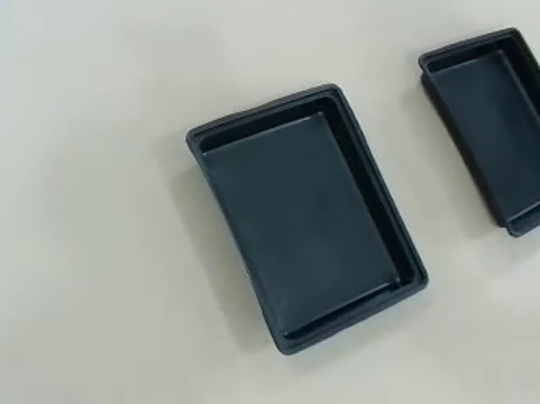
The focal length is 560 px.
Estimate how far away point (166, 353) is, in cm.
42.5
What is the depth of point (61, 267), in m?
0.41
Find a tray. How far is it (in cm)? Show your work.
Position in the image: (328, 250)
Edge pixels: (263, 106), (357, 322)
Size in pixels = sqrt((357 - 263)^2 + (322 - 106)^2) = 236 px
Physical size ≈ 19.0 cm
Depth = focal length * physical size / size in pixels = 560 * 19.0 / 236 = 45.1 cm
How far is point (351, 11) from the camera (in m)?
0.51
